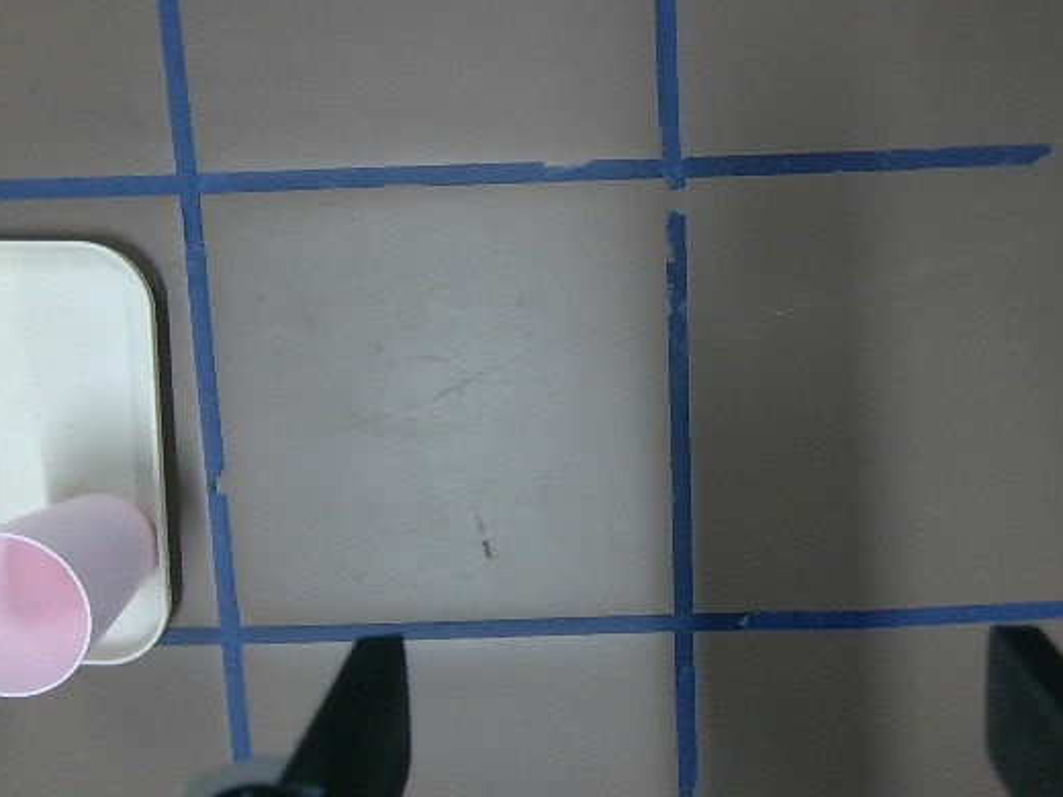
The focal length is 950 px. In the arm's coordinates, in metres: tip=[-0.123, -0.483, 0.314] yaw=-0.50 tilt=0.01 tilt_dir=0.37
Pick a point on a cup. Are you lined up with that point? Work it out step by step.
Cup: at (48, 581)
Spot straight below the gripper: (645, 353)
Gap right in the picture: about -0.303 m
Gap up in the picture: about -0.107 m
Picture right, in the arm's axes = (cos(yaw), sin(yaw)) = (cos(-0.50), sin(-0.50)) = (0.878, -0.479)
Picture up, in the arm's axes = (-sin(yaw), cos(yaw)) = (0.479, 0.878)
Move = gap right * picture right + gap up * picture up = -0.303 * (0.878, -0.479) + (-0.107) * (0.479, 0.878) = (-0.317, 0.051) m
Target = tip + move = (-0.123, -0.483) + (-0.317, 0.051) = (-0.440, -0.432) m
Length of the move = sqrt((-0.317)^2 + 0.051^2) = 0.321 m
Lined up (within 0.02 m)? 0.321 >= 0.02, so no
